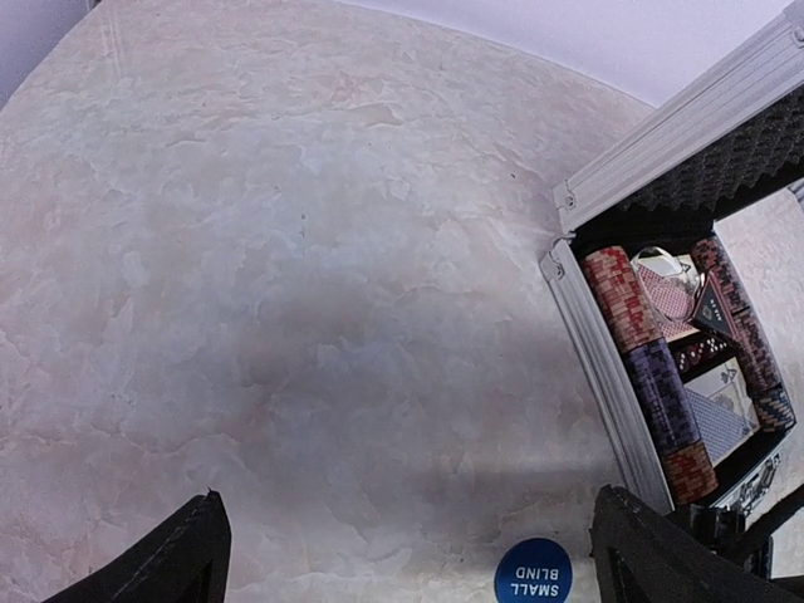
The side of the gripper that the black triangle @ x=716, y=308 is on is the right.
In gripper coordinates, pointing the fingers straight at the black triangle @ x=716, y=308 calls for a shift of 252 mm to the right and 48 mm down.
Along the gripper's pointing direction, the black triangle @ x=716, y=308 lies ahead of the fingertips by 200 mm.
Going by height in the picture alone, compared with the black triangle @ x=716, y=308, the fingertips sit lower.
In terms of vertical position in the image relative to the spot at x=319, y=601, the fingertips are further up.
